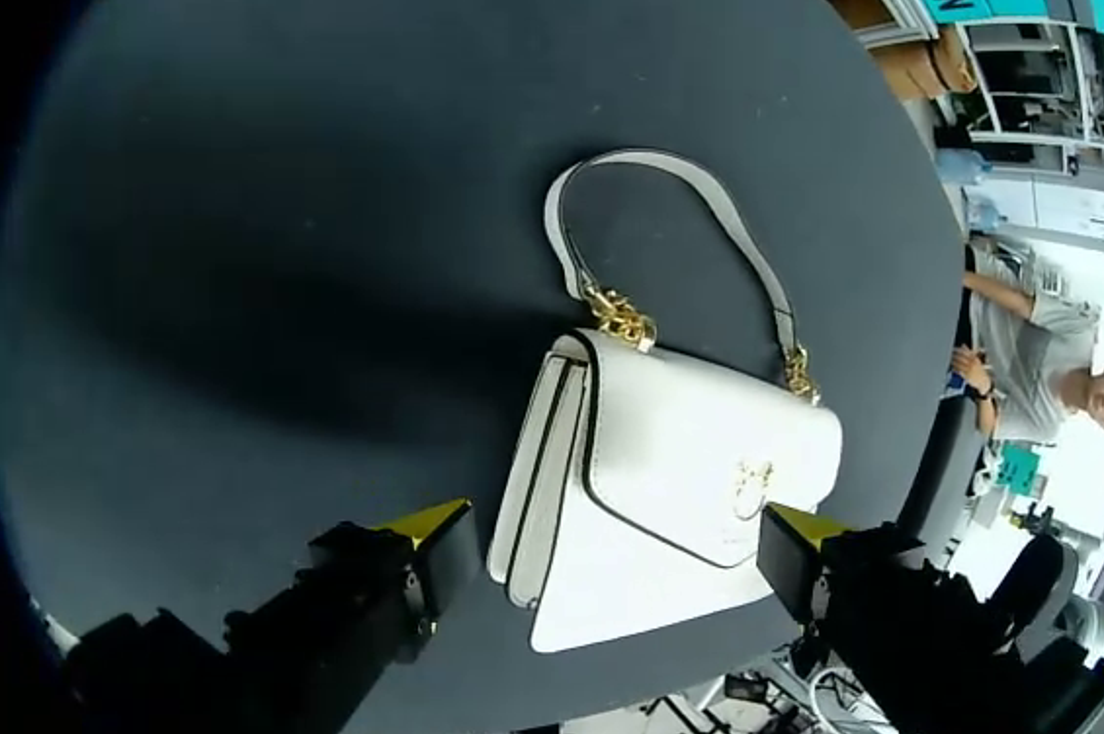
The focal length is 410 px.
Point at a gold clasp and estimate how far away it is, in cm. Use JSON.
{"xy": [620, 321], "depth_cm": 17.7}
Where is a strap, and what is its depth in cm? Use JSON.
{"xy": [581, 282], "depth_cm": 17.7}
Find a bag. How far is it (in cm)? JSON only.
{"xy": [653, 453], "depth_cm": 15.7}
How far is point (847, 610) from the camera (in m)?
0.061
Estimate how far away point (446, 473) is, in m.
0.171
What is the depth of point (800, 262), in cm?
26.2
